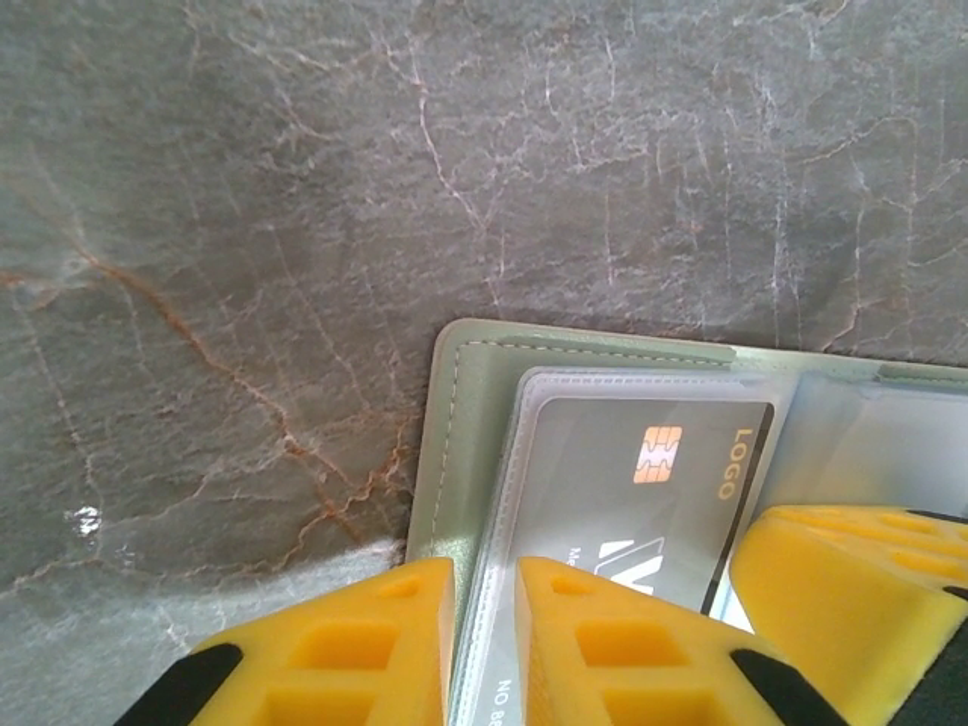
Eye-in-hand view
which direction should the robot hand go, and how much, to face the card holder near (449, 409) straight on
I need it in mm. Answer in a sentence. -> To face the card holder near (449, 409) head-on, the hand should translate 6 millimeters left and 23 millimeters up.
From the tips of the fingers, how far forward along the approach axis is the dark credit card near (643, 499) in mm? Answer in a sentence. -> The forward offset of the dark credit card near (643, 499) from the gripper's fingertips along the gripper's axis is 20 millimeters.
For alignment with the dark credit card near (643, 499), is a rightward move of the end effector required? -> yes
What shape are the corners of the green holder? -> Rounded
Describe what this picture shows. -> Yellow gripper fingers are positioned over an open green card holder with a grey card in a clear sleeve, lying on a grey marbled surface with white and rust-coloured veins.
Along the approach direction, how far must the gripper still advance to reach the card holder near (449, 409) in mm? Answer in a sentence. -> The approach depth from the fingertips to the card holder near (449, 409) is about 15 millimeters.
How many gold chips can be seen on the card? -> One
